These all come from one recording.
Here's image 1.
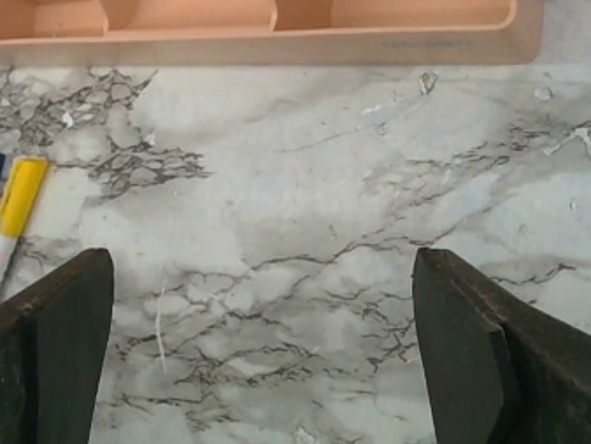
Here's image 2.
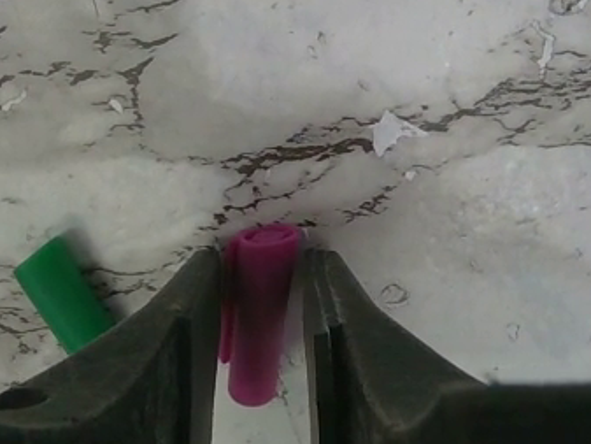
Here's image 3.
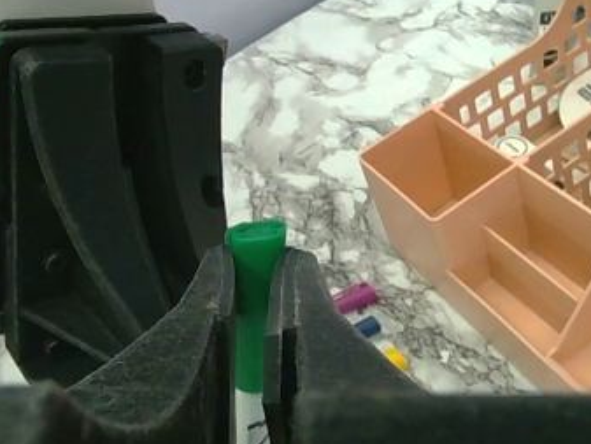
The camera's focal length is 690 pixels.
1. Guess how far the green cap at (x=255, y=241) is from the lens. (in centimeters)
13.7
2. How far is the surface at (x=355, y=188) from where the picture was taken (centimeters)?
56.2
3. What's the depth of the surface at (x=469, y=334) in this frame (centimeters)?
43.9
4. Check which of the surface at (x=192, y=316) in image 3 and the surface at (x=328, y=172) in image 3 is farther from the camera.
surface at (x=328, y=172) in image 3
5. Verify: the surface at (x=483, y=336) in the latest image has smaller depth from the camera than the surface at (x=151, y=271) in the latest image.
no
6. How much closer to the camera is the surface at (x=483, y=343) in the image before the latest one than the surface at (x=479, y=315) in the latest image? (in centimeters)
26.0
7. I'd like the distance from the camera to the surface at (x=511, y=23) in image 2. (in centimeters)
13.1
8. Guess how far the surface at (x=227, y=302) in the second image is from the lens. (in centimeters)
15.3
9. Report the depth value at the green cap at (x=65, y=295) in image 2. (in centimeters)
14.7
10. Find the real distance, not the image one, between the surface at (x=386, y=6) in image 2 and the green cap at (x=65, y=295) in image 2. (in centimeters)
8.9
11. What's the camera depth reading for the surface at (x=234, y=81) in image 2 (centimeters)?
13.7
